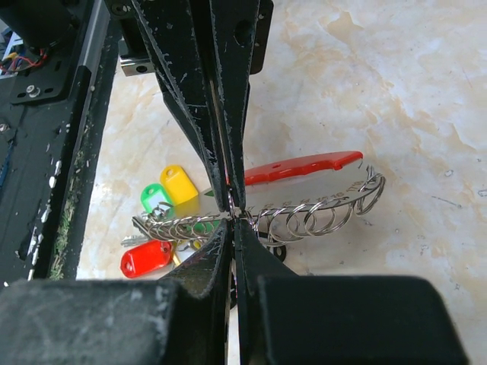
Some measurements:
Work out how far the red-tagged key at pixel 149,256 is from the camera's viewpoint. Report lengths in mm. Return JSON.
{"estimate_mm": 221}

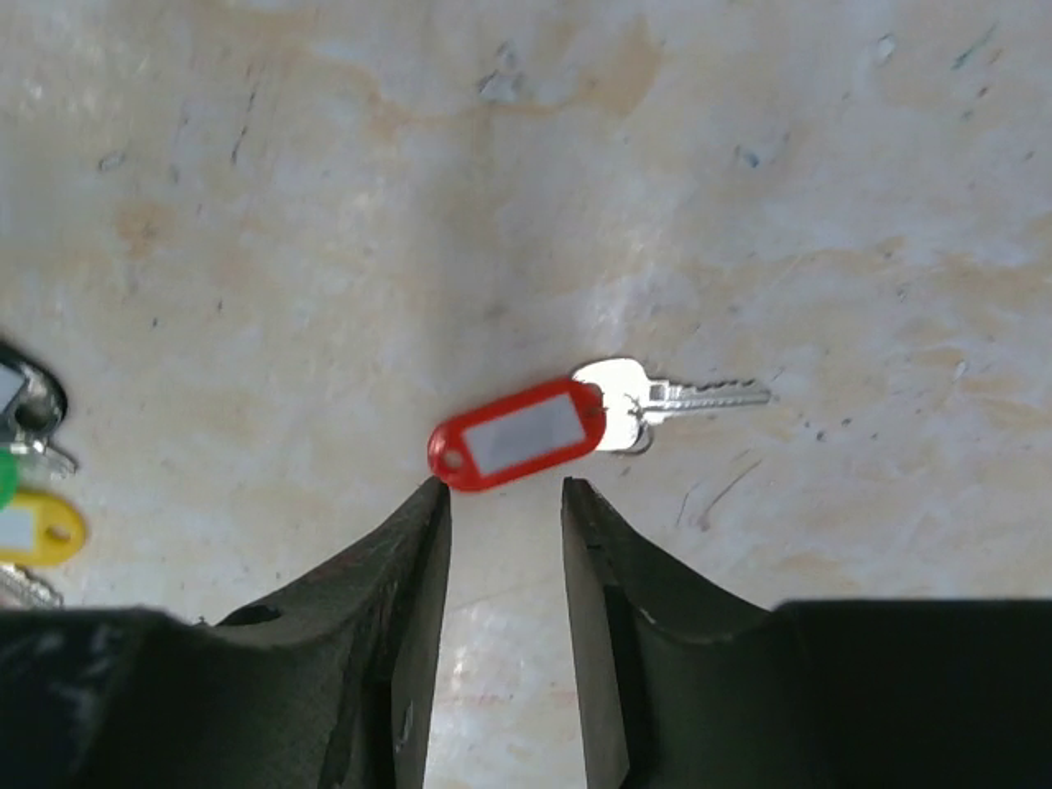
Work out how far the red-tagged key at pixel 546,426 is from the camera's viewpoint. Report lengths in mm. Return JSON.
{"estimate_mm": 169}

